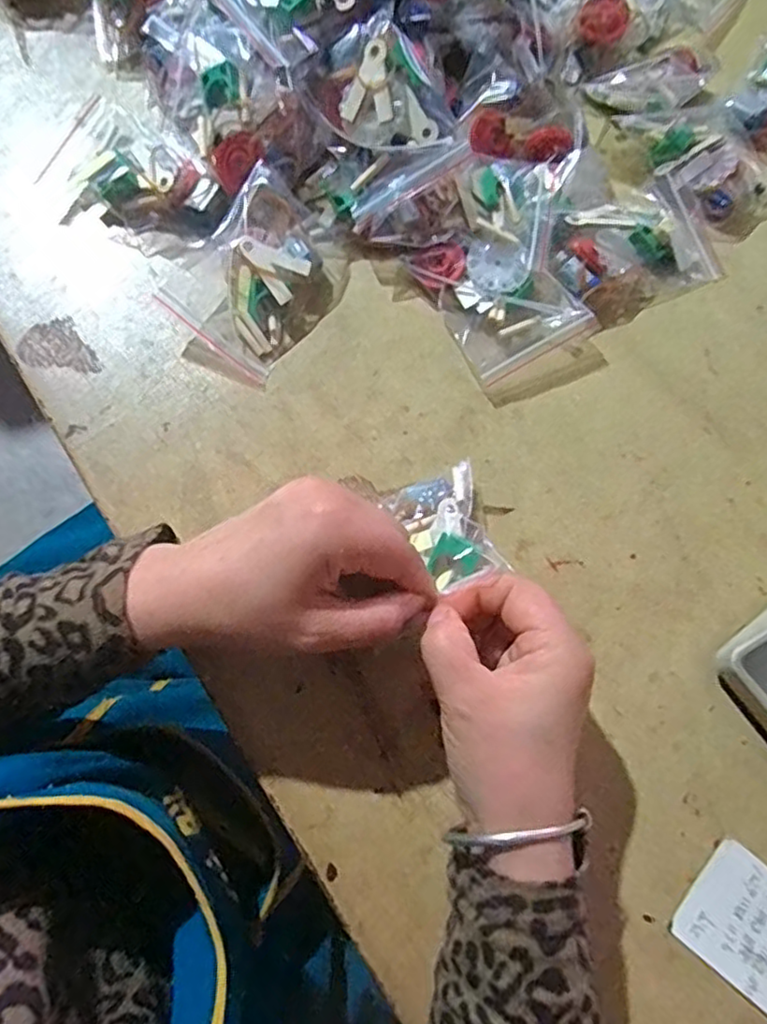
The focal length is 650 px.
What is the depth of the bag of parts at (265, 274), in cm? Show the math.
Opposite edges: (310, 213), (192, 362)
Real span ≈ 12.0 cm
Span in pixels = √((310 − 192)² + (362 − 213)²) = 190 px
Distance = focal length × real span ÷ span in pixels = 650 × 12.0 ÷ 190 = 41.1 cm
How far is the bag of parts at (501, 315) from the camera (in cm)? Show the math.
Opposite edges: (430, 248), (510, 378)
Real span ≈ 9.8 cm
Span in pixels = √((510 − 430)² + (378 − 248)²) = 153 px
Distance = focal length × real span ÷ span in pixels = 650 × 9.8 ÷ 153 = 41.6 cm
